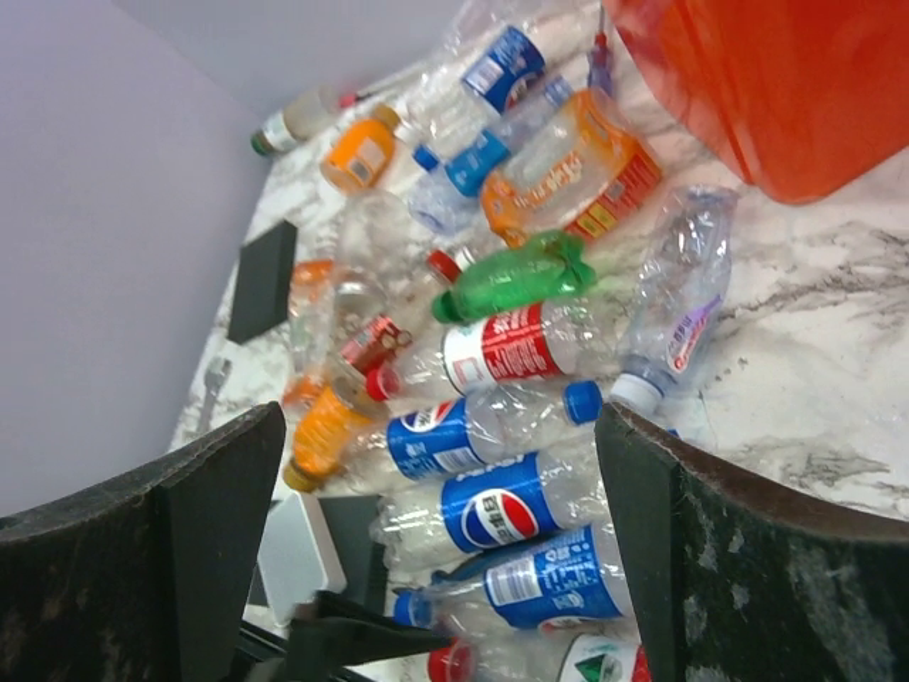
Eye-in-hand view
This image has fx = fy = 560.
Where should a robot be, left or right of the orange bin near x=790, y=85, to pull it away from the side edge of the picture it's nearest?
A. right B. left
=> B.
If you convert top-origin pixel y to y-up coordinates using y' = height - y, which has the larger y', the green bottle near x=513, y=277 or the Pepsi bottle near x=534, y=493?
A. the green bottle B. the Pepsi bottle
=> A.
